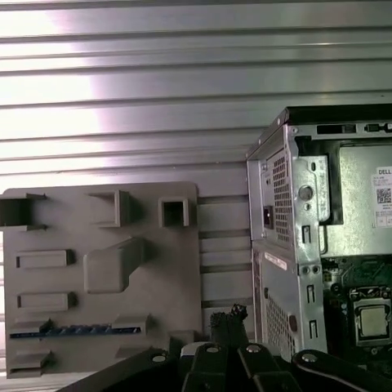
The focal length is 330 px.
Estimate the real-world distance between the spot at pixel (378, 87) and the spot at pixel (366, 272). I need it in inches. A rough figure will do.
9 inches
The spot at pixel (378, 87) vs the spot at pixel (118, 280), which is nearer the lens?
The spot at pixel (118, 280)
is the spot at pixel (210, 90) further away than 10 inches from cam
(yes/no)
Yes
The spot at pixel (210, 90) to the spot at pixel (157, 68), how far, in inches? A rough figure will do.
3 inches
